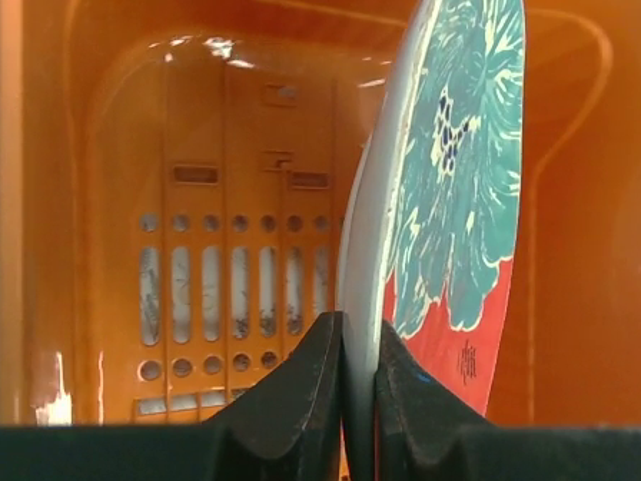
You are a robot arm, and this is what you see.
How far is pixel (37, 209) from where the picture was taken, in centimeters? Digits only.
17.9

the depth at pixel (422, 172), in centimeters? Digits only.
16.9

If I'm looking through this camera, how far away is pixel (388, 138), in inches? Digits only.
4.7

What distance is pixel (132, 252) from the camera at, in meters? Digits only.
0.292

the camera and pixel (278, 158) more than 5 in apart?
Yes

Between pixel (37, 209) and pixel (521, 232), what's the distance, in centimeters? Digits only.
24.9

